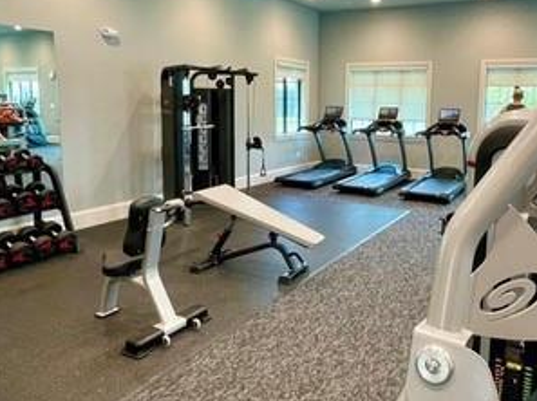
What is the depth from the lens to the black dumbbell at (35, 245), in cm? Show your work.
Edges: (18, 235), (53, 235)
True size across the view ≈ 31.4 cm
Size in the image = 53 - 18 = 35 px
Focal length ≈ 490 px
Depth = focal length * true size / size in the image = 490 * 31.4 / 35 = 439.6 cm
